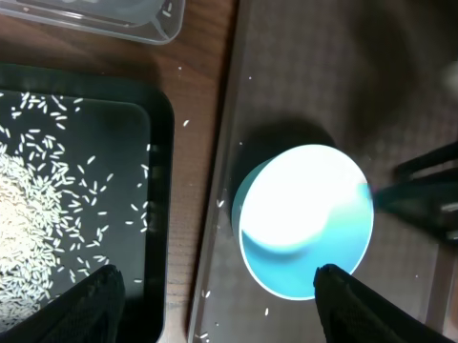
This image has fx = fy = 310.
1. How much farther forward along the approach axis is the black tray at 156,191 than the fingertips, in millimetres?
135
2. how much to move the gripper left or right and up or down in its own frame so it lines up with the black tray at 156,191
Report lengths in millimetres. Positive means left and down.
(46, 45)
